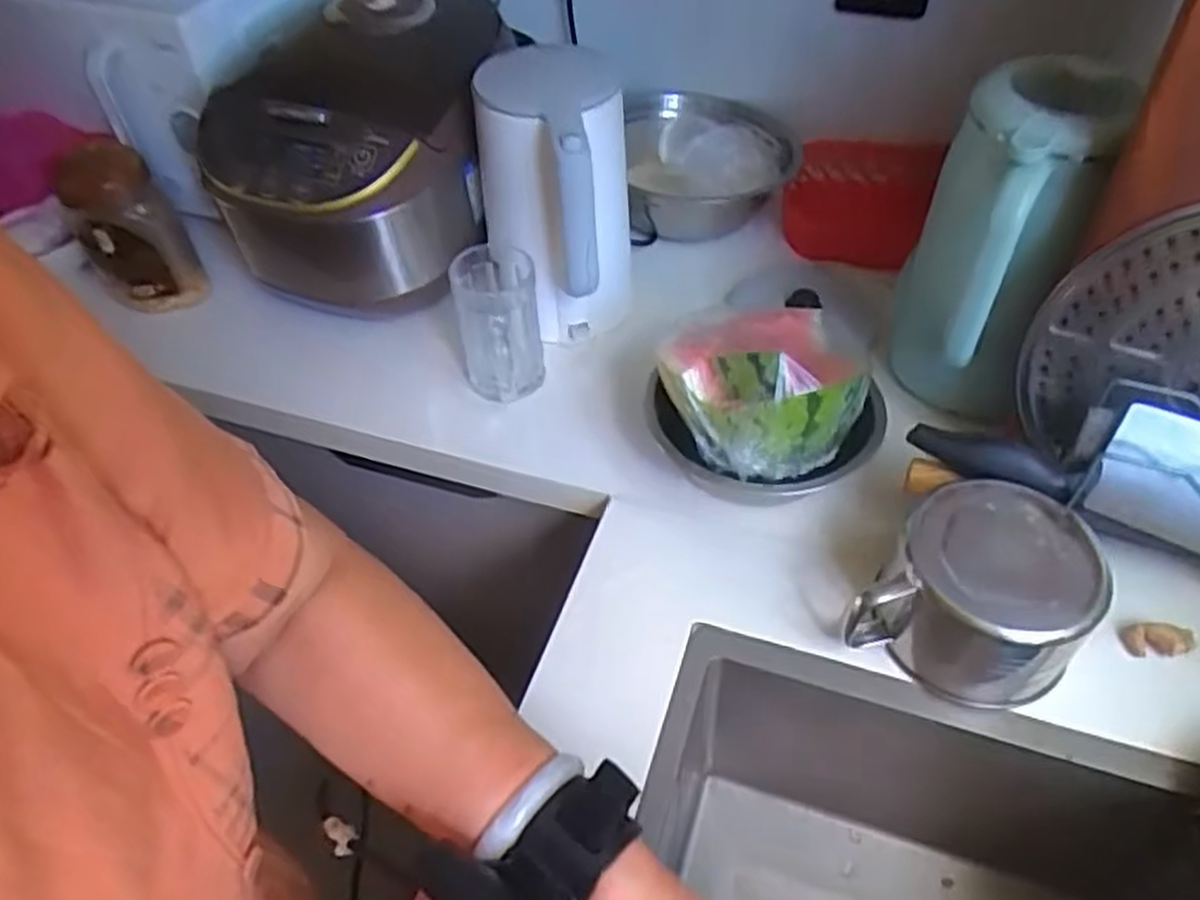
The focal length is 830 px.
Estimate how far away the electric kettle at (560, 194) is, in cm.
77.9
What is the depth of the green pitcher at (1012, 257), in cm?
69.0
